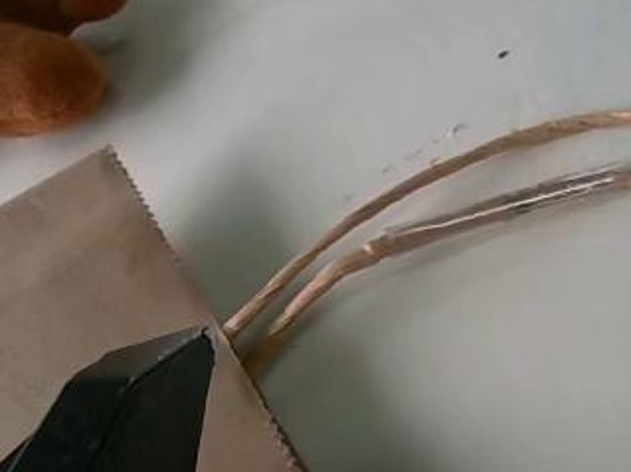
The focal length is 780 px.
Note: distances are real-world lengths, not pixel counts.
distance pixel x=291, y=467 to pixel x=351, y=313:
35 millimetres
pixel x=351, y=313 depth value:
150 millimetres
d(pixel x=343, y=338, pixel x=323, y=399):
12 millimetres
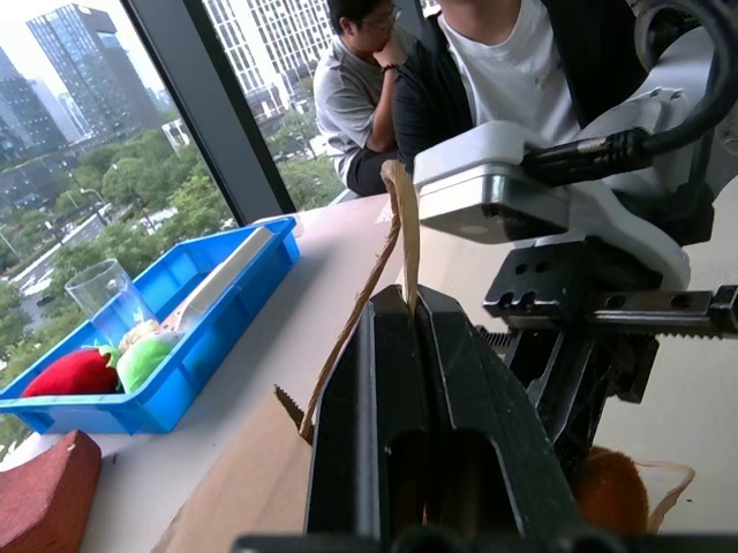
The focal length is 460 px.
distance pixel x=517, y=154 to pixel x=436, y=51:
827 millimetres
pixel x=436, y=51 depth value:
851 millimetres
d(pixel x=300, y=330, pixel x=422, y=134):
549 millimetres
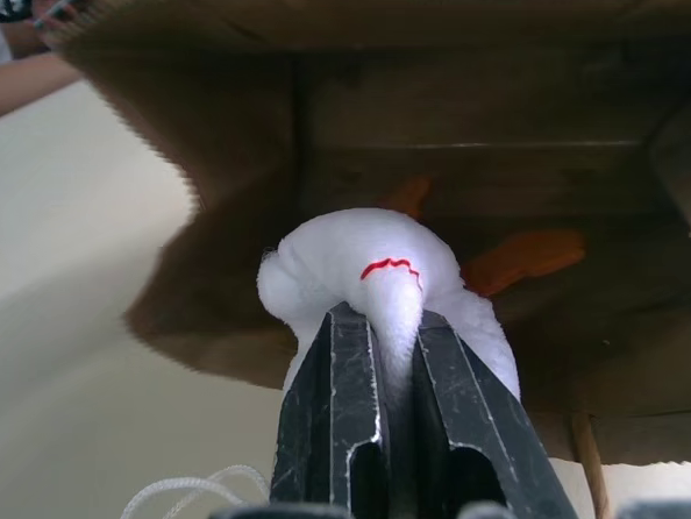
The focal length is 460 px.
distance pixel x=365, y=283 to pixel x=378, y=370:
19 millimetres
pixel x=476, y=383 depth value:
63 millimetres
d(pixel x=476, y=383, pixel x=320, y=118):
174 millimetres
